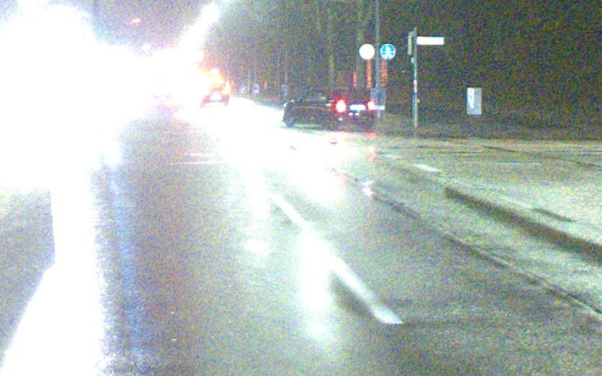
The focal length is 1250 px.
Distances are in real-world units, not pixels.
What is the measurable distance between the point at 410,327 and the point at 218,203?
26.1ft

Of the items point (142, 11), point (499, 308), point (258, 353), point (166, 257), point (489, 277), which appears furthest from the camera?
point (142, 11)

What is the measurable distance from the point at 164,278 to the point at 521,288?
2822 millimetres

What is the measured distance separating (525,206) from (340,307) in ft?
24.7

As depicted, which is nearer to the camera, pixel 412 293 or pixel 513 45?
pixel 412 293

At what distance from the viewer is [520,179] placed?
65.3 ft

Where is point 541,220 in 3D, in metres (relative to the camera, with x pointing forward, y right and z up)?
(14.79, 2.78, -0.35)

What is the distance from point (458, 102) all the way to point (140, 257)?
52.3 meters

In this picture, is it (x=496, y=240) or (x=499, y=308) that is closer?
(x=499, y=308)

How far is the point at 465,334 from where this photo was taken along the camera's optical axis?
8.12m

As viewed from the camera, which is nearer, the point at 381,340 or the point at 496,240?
the point at 381,340

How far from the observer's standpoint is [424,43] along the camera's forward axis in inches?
1827

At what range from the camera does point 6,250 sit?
38.0 ft

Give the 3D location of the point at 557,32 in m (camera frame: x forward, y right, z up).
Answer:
(65.39, 13.25, 7.69)

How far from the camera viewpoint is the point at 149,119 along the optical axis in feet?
138

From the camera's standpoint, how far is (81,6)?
41150mm

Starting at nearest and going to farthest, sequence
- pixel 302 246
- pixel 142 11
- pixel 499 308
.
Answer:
1. pixel 499 308
2. pixel 302 246
3. pixel 142 11

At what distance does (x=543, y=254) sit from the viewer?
469 inches

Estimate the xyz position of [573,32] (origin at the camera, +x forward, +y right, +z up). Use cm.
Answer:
(6439, 1384, 760)

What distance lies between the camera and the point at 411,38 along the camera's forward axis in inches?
1823

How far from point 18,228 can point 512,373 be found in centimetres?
742

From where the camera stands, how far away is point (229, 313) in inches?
343

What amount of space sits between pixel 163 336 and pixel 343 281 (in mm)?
2552
